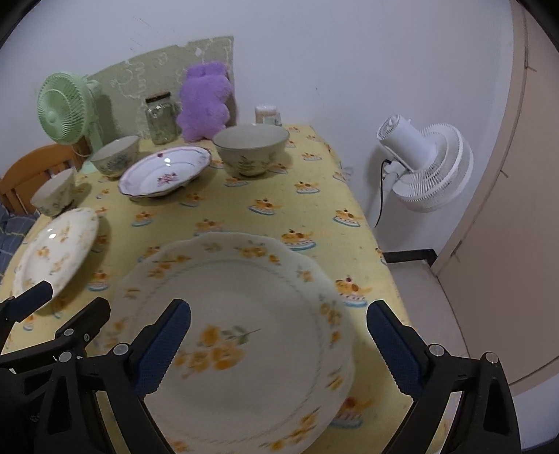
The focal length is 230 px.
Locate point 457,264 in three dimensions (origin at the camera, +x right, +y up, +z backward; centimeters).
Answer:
(94.1, -18.6, -90.6)

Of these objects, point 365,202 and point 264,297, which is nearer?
point 264,297

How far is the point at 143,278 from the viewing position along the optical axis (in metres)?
0.19

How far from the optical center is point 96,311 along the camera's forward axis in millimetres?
106

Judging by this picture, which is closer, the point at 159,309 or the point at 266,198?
the point at 159,309

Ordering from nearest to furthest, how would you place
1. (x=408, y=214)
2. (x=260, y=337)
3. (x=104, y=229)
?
(x=260, y=337) → (x=104, y=229) → (x=408, y=214)

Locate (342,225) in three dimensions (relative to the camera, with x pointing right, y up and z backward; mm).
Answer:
(84, 2, -294)

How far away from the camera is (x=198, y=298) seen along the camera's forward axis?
7.91 inches

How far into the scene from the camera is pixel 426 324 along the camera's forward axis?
0.88 metres

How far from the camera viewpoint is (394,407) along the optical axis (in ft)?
0.41

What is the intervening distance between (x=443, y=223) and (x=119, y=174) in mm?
1350

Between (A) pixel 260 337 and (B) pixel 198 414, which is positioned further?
(A) pixel 260 337

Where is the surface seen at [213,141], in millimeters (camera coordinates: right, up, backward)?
(-104, 137, -332)

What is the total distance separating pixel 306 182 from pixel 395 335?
1.043 ft

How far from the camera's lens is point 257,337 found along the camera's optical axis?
0.18m

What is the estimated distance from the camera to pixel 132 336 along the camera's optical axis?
0.514 ft

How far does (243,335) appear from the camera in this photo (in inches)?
7.00

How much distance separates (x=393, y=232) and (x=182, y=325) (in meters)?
1.09

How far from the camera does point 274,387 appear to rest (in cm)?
14.3

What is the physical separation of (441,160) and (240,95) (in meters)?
0.57

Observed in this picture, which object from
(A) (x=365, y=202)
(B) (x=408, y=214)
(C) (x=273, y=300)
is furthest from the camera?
(B) (x=408, y=214)

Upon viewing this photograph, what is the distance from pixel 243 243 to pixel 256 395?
14.4cm

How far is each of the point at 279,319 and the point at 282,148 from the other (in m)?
0.26
